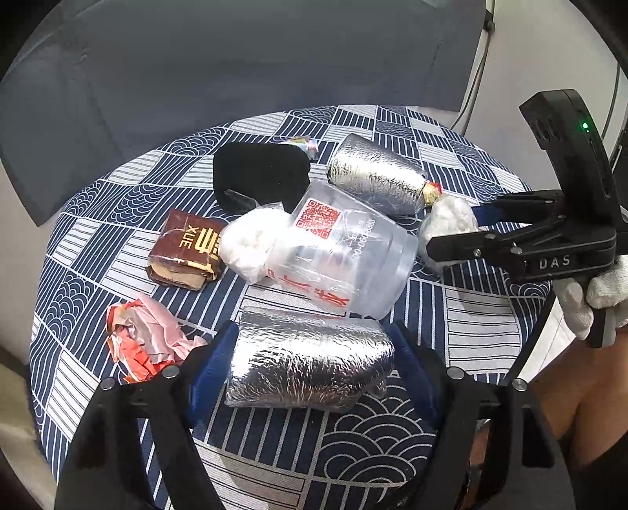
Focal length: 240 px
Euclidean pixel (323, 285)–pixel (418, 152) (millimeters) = 313
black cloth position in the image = (260, 173)
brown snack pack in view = YES
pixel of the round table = (474, 338)
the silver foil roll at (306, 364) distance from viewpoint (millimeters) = 93
